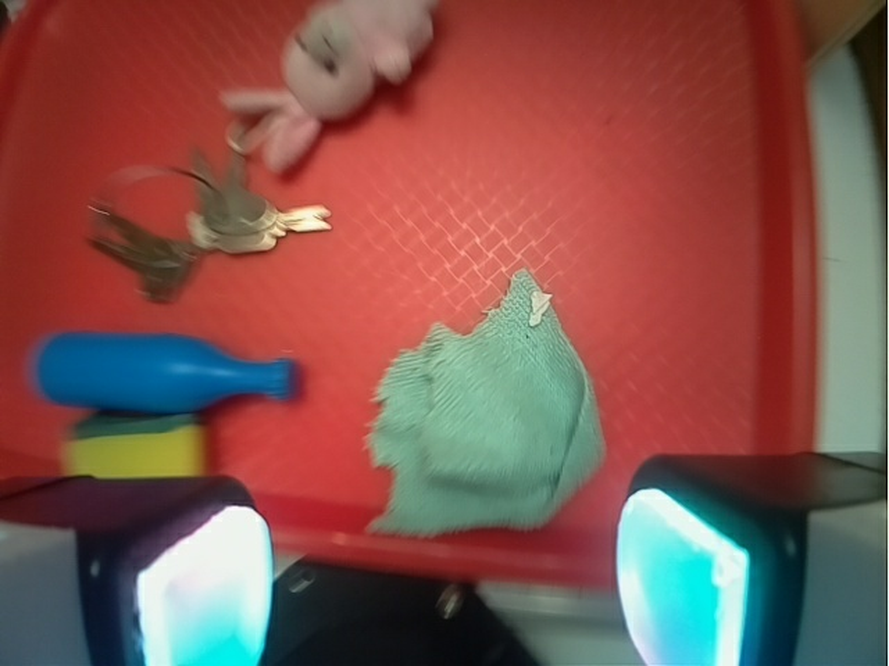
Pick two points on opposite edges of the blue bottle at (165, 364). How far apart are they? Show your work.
True size ~ 3.2 cm
Edge pixels: (165, 413), (166, 335)
Size in pixels = sqrt((166 - 165)**2 + (413 - 335)**2) = 78 px
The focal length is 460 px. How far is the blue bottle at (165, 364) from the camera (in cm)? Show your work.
Distance = focal length * true size / size in pixels = 460 * 3.2 / 78 = 18.9 cm
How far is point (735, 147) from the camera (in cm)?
19.8
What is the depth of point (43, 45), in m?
0.214
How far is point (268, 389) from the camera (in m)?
0.191
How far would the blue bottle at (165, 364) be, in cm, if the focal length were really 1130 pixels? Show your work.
Distance = focal length * true size / size in pixels = 1130 * 3.2 / 78 = 46.4 cm
